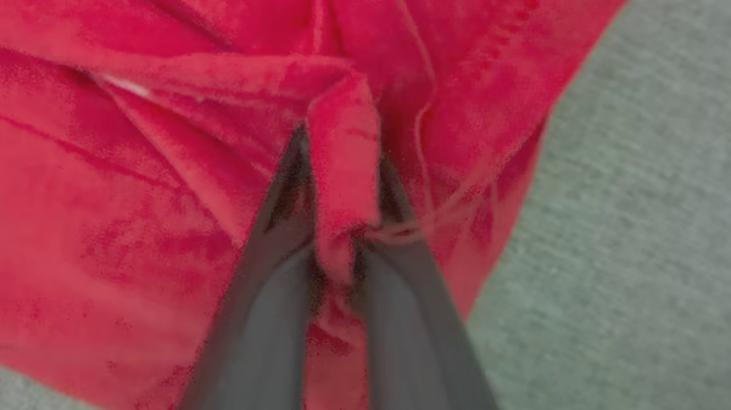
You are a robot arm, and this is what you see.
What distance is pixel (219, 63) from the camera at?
Approximately 8.9cm.

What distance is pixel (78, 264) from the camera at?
Approximately 10.2cm.

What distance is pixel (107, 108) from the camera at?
Approximately 9.7cm.

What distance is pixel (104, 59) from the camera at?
Approximately 9.1cm.

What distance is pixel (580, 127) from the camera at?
Approximately 10.8cm.

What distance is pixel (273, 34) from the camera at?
Approximately 9.4cm.

